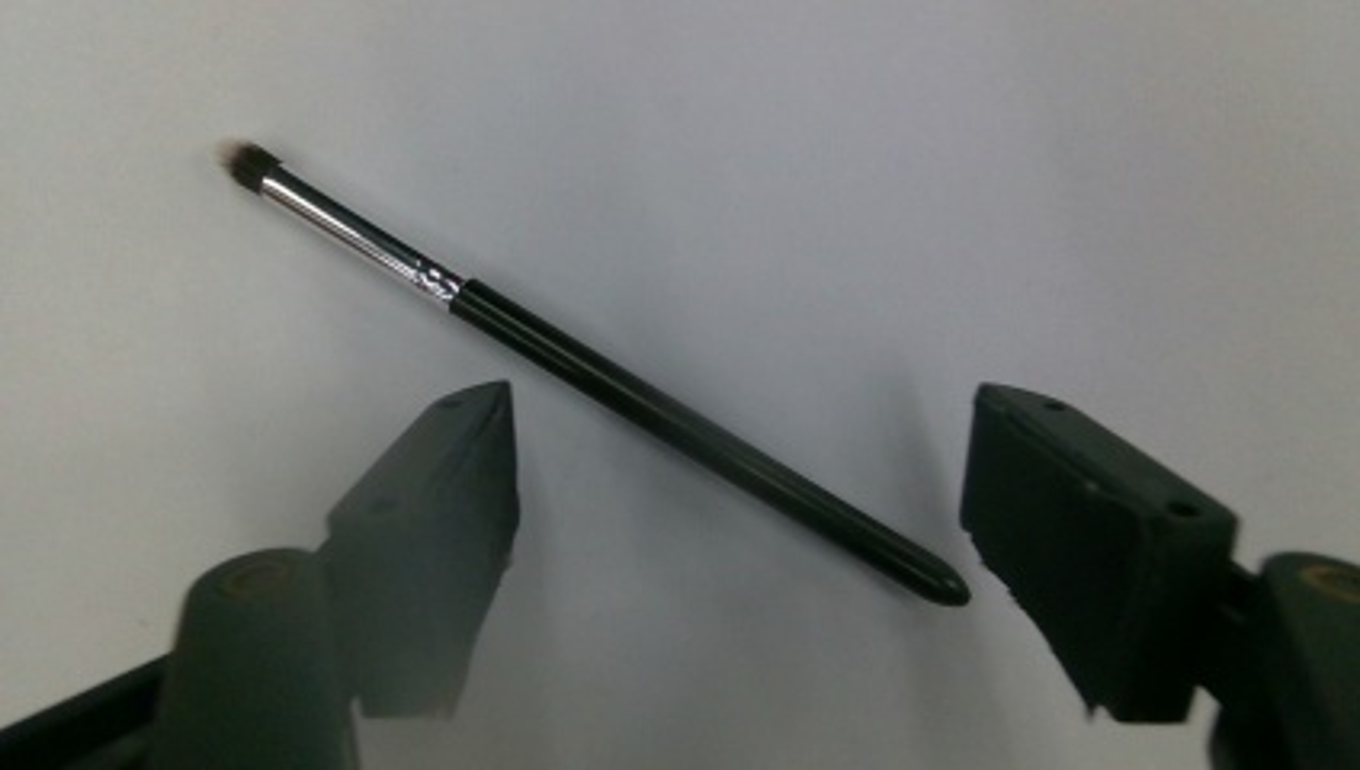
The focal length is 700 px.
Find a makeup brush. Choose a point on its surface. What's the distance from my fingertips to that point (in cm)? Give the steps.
Where the fingertips would meet: at (733, 438), depth ≈ 11.2 cm
Makeup brush: at (460, 296), depth ≈ 12.3 cm
Forward = object depth − fingertip depth = 12.3 − 11.2 = 1.1 cm
Right of the fingertips ≈ -4.7 cm
Down from the fingertips ≈ -2.4 cm
Total distance = √(forward² + right² + down²) = √(1.1² + (-4.7)² + (-2.4)²) = 5.4 cm
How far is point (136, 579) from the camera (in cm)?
13.1
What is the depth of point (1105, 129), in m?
0.122
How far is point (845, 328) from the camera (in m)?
0.125
